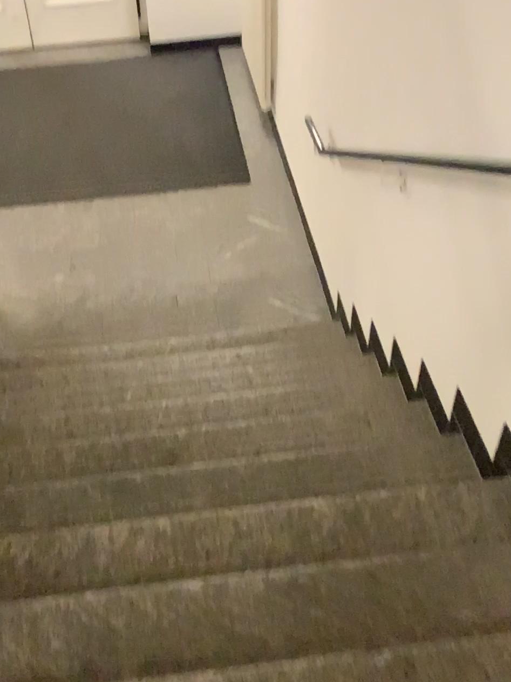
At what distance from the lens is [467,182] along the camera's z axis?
238 cm

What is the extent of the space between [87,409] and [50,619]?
1473 millimetres

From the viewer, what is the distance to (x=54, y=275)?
476cm

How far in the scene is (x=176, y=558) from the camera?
6.47 feet

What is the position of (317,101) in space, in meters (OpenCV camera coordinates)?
(0.29, -1.13, 4.12)

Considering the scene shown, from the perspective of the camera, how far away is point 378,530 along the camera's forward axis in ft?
6.84

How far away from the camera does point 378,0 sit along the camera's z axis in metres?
3.03

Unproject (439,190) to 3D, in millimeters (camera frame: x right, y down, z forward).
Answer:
(544, -445, 2595)

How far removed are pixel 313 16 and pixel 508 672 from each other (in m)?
3.39

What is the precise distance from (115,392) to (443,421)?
1.31 m

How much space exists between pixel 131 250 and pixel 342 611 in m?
3.55

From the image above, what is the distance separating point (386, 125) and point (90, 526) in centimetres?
175

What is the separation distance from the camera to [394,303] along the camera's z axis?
10.4 feet

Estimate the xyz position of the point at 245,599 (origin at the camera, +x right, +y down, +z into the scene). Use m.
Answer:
(-0.02, 0.53, 1.72)

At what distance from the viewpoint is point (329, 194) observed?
404cm

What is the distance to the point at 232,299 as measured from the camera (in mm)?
4487

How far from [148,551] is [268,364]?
1.65 metres

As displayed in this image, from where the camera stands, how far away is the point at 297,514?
2170 mm
